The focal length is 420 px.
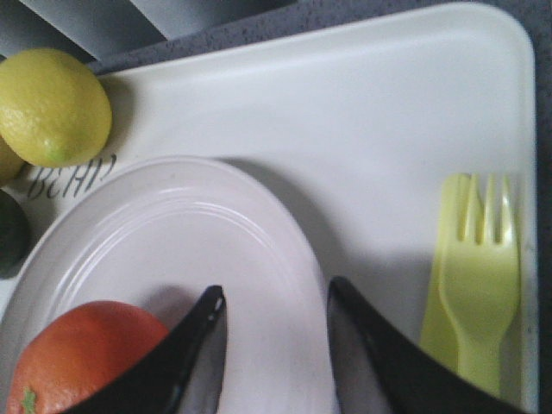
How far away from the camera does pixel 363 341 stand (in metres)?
0.09

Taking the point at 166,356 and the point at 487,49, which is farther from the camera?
the point at 487,49

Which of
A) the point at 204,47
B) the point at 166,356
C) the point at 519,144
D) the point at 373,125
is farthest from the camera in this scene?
the point at 204,47

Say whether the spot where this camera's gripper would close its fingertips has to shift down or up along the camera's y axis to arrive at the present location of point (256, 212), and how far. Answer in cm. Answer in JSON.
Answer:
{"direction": "up", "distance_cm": 2.5}

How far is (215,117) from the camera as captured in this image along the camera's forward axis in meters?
0.24

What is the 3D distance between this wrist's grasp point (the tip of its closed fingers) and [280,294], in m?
0.07

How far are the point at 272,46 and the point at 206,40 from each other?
0.06 meters

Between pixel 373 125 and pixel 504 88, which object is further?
pixel 373 125

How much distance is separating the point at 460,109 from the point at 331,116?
0.190 feet

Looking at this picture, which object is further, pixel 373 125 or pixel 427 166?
pixel 373 125

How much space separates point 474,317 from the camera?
139 mm

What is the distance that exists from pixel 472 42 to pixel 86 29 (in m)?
0.26

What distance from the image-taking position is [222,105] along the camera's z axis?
0.24 metres

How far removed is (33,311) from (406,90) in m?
0.24

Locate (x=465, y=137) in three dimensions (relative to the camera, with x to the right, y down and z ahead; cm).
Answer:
(7.2, -2.3, 16.5)

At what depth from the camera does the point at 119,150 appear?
276 mm

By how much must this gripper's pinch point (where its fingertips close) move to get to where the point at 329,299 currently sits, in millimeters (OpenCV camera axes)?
(14, -2, 8)

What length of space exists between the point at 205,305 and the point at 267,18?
198mm

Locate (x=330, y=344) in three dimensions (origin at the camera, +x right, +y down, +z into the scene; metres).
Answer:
(0.014, 0.040, 0.116)

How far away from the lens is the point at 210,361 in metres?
0.10

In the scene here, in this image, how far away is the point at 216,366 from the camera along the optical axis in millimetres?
104

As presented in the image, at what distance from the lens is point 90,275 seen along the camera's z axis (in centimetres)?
24.6

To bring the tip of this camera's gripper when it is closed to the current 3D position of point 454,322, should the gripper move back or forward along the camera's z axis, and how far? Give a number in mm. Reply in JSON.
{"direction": "forward", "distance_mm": 23}

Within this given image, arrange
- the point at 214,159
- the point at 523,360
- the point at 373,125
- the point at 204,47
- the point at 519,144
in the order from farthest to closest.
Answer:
the point at 204,47
the point at 214,159
the point at 373,125
the point at 519,144
the point at 523,360

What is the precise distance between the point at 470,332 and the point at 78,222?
0.21 metres

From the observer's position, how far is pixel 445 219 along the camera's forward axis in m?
0.15

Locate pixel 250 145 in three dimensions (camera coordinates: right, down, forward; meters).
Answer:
(-0.015, -0.028, 0.222)
